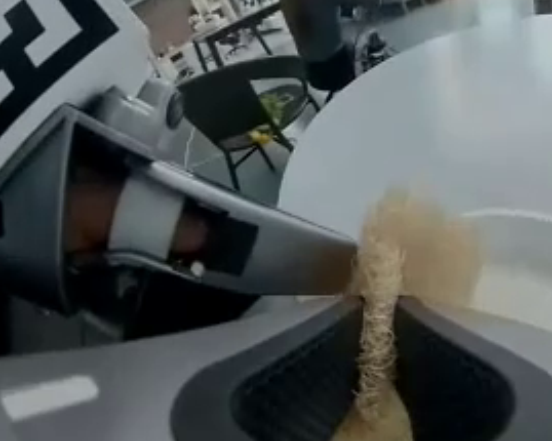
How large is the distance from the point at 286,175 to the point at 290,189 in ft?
0.070

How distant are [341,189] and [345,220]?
35 millimetres

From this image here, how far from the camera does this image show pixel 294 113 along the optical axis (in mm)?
1207

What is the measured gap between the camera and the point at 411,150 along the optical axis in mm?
236

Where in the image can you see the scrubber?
(399, 249)

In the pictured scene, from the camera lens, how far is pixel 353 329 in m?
0.106

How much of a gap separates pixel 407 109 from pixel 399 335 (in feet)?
0.798

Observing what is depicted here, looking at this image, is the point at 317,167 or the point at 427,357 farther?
the point at 317,167

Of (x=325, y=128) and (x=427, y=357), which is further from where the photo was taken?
(x=325, y=128)

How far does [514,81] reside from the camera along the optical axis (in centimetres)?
21.4

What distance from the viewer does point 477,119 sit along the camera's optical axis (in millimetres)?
215

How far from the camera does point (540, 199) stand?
0.144 m

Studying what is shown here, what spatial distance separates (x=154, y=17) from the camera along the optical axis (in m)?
4.961

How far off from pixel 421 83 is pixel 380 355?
297 mm

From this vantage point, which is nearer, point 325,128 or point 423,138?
point 423,138

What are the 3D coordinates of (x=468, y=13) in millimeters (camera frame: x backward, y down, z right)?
(-2128, -1987, 1772)

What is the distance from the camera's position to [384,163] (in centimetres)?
24.4

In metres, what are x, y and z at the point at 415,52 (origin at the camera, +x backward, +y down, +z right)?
(-0.340, -0.223, 0.177)
